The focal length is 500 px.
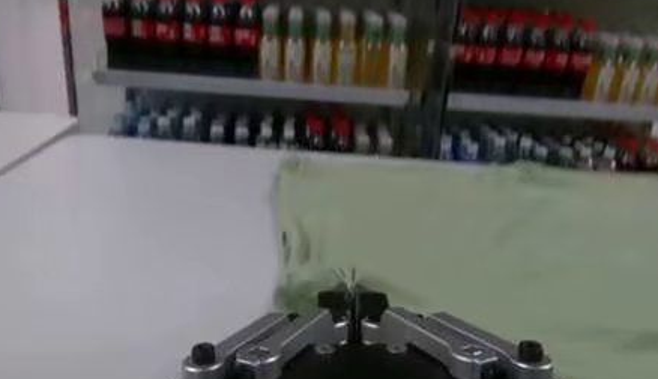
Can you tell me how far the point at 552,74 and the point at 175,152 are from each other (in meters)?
1.24

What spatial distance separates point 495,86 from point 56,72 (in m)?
1.76

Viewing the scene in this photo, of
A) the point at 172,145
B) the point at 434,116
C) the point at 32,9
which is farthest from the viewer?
the point at 32,9

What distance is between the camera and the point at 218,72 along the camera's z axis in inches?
54.57

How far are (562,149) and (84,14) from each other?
149.5 cm

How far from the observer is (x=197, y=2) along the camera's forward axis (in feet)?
4.38

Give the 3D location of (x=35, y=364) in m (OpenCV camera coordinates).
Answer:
(-0.164, 0.097, 0.273)

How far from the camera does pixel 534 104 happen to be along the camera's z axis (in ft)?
4.70

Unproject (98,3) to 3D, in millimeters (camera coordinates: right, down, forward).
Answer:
(-680, -546, 1428)

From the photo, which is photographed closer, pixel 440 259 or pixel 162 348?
pixel 162 348

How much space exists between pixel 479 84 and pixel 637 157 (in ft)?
1.82

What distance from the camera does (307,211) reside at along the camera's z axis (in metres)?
0.48

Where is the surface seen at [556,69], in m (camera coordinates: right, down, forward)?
(0.666, -0.350, 1.450)

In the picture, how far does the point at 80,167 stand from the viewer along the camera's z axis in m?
0.53

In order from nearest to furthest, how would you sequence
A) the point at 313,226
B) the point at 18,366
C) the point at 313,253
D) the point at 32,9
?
the point at 18,366
the point at 313,253
the point at 313,226
the point at 32,9

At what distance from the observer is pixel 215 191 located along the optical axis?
50.8 centimetres

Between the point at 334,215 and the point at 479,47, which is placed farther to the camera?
the point at 479,47

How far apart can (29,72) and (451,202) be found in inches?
83.44

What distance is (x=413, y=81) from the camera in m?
1.40

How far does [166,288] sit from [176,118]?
3.903ft

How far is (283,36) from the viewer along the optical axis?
54.89 inches

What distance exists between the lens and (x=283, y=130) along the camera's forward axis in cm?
154.1

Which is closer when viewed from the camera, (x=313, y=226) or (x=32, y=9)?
(x=313, y=226)
